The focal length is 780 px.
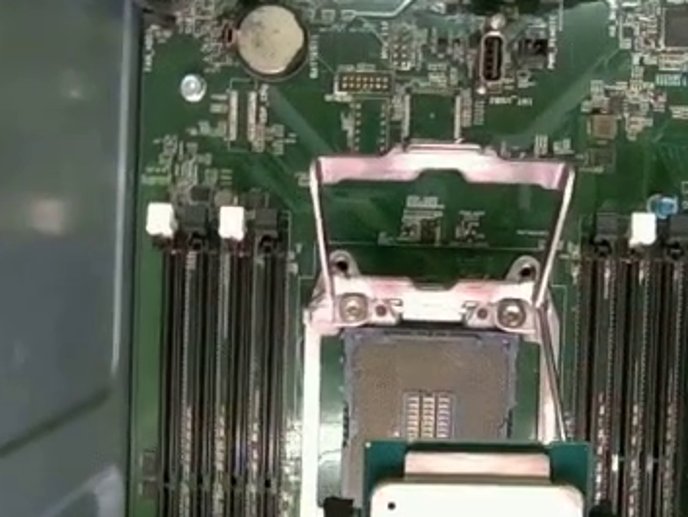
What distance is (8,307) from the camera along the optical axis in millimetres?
173

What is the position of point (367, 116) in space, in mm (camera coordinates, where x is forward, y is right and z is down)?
(232, 7, -43)

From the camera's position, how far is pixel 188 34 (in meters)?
0.235

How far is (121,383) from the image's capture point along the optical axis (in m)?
0.238

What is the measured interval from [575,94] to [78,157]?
14.1cm

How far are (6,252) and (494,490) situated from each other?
11.3 cm

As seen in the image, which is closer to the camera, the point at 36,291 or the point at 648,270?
the point at 36,291

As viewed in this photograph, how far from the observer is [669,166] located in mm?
224

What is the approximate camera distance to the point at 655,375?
0.733 feet

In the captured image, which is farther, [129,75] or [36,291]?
[129,75]

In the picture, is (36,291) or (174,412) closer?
(36,291)

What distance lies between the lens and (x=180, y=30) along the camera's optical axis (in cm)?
23.6

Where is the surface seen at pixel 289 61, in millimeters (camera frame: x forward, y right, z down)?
(227, -16, -58)

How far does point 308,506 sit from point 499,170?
122mm

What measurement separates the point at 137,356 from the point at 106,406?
0.062 ft

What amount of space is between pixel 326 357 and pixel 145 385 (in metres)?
0.056

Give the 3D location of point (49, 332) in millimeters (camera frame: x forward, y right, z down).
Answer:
(193, -71, 18)

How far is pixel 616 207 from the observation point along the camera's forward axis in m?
0.226

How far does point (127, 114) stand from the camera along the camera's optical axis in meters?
0.231

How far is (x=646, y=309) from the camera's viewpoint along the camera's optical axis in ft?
0.729
